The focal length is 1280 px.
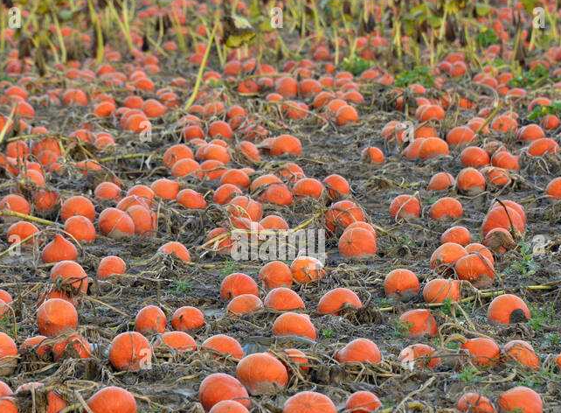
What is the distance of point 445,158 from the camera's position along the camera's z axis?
799 cm

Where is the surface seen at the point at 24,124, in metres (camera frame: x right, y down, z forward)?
(-1.70, -0.54, 8.50)

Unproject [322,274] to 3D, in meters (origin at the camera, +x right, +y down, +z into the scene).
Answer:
(0.19, 0.30, 5.69)

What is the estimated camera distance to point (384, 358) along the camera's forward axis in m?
4.79

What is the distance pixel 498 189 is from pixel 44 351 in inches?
132

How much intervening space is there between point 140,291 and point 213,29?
589cm

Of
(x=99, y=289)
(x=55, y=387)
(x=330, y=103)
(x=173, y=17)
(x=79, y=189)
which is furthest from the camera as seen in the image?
(x=173, y=17)

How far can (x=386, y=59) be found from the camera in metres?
10.8

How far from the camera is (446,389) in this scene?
4.42 m

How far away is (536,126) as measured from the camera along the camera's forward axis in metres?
8.16

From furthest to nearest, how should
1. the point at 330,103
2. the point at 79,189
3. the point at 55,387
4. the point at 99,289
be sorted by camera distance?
the point at 330,103 → the point at 79,189 → the point at 99,289 → the point at 55,387

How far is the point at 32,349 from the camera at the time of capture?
15.3 ft

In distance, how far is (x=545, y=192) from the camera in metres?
7.03

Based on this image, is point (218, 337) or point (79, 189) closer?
point (218, 337)

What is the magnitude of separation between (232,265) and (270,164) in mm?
1777

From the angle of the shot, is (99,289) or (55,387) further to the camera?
(99,289)

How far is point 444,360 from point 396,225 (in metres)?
1.97

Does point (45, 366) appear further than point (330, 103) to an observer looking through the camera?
No

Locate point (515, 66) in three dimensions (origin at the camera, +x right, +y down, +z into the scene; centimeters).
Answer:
(190, -113, 1041)

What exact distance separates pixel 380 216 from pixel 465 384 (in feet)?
8.26

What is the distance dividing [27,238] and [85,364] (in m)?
1.76

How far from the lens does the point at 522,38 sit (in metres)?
10.7

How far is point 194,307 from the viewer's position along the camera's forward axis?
17.5ft
